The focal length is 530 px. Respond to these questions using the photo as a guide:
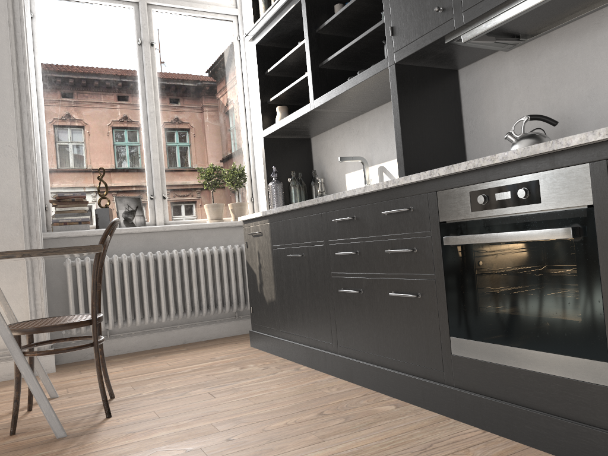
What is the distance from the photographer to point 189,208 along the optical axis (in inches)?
179

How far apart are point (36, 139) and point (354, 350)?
295cm

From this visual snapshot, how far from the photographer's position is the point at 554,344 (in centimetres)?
160

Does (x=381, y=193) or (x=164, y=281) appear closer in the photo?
(x=381, y=193)

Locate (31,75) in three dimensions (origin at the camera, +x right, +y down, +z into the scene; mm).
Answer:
(-2071, -1190, 3997)

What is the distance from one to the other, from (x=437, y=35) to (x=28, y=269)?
2.89 meters

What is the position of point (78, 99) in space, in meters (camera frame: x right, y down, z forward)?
(-1.79, -1.06, 4.18)

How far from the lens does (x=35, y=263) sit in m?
3.52

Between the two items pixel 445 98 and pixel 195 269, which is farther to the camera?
pixel 195 269

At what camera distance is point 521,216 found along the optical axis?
66.1 inches

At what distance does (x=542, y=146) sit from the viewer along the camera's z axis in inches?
61.3

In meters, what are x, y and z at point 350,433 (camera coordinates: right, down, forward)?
(0.17, 0.74, 1.94)

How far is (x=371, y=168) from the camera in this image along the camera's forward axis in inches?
135

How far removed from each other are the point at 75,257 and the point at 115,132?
43.1 inches

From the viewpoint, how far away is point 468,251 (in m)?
1.89

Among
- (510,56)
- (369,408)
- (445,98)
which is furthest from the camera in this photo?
(445,98)

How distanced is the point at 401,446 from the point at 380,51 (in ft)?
7.16

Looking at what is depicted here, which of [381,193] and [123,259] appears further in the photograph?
[123,259]

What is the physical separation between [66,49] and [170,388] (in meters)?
2.89

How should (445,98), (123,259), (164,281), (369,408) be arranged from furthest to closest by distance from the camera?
(164,281)
(123,259)
(445,98)
(369,408)

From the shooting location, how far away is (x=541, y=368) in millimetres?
1651

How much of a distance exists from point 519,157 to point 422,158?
3.05ft

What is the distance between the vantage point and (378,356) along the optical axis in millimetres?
2433
